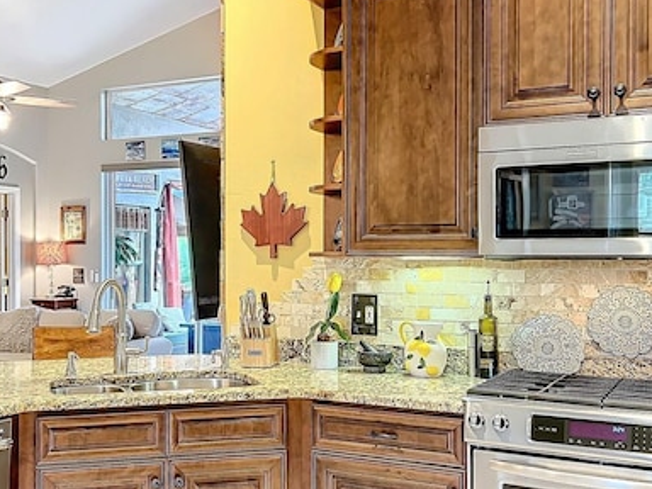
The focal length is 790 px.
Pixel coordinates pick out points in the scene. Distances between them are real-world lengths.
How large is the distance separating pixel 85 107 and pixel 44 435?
7.31 metres

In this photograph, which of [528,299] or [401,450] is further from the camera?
[528,299]

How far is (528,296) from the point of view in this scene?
10.3ft

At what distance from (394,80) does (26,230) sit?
7.15 m

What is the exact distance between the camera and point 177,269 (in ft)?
33.1

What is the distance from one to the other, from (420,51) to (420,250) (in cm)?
75

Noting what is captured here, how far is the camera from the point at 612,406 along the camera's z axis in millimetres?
2464

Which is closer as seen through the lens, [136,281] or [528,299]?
[528,299]

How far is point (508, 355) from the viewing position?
3.17 metres

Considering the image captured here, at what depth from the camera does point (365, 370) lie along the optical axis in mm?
3200

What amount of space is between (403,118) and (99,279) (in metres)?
6.92

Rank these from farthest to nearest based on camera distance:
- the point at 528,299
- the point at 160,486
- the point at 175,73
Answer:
1. the point at 175,73
2. the point at 528,299
3. the point at 160,486

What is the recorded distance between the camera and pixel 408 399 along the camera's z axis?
105 inches

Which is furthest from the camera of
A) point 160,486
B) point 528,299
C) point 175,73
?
point 175,73

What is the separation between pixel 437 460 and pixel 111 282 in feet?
4.51

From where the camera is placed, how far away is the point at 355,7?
310 centimetres

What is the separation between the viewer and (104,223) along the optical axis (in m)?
9.20

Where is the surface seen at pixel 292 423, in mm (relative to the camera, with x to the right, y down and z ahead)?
(-120, 639, 2796)

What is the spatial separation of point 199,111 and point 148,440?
22.9 ft

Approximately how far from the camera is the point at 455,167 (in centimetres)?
294

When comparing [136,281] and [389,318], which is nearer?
[389,318]

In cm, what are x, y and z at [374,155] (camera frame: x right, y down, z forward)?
(18, -34, 305)

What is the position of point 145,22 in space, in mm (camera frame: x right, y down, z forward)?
(-1978, -2425, 8467)
